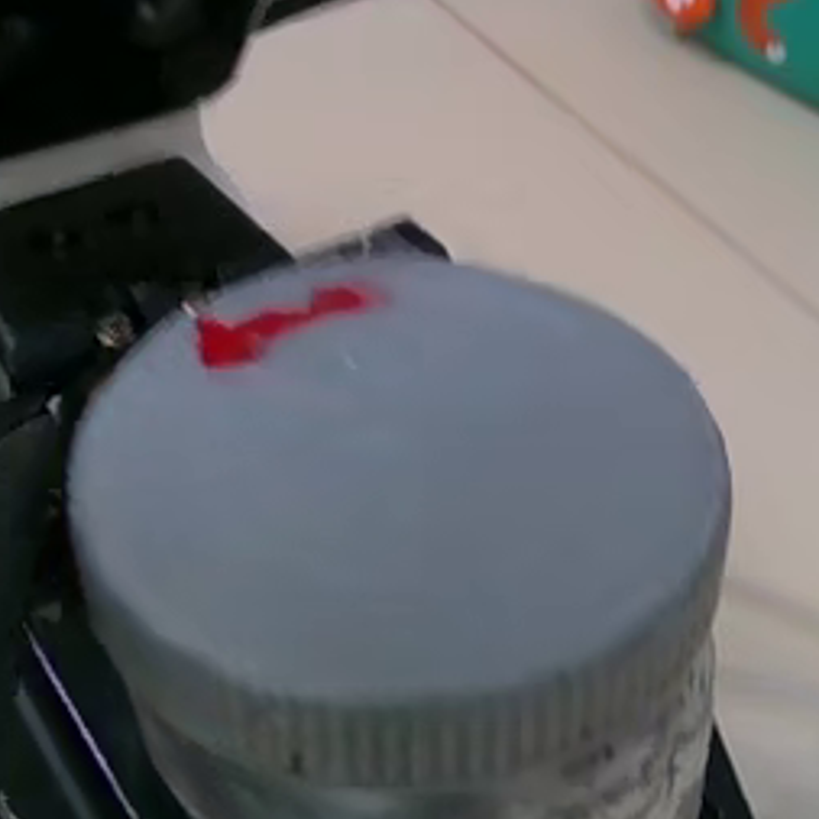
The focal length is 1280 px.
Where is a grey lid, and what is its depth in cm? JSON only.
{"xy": [412, 545], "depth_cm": 8.4}
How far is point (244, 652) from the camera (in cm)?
7.9
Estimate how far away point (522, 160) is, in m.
0.500
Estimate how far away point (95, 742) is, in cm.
10.3
